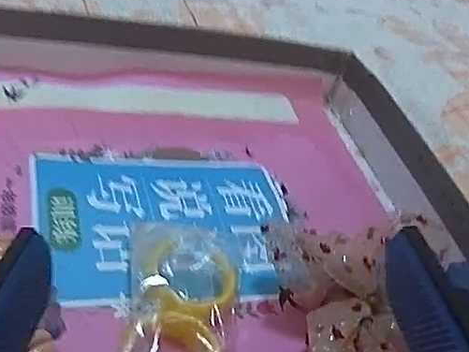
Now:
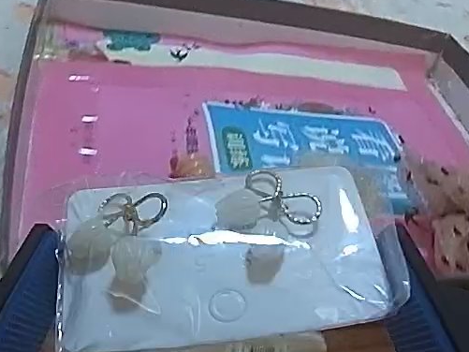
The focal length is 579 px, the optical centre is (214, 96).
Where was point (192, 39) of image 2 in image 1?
[33, 72]
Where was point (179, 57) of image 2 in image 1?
[13, 96]
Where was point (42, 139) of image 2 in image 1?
out of view
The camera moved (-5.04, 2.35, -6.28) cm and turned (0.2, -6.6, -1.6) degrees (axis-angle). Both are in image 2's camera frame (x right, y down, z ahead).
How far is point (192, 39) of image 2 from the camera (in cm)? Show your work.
Same point in image 1: (33, 72)
Lens distortion: too large to triangulate
Depth ≈ 38.9 cm
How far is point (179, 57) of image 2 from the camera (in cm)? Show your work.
Same point in image 1: (13, 96)
Lens distortion: too large to triangulate
Depth ≈ 36.9 cm
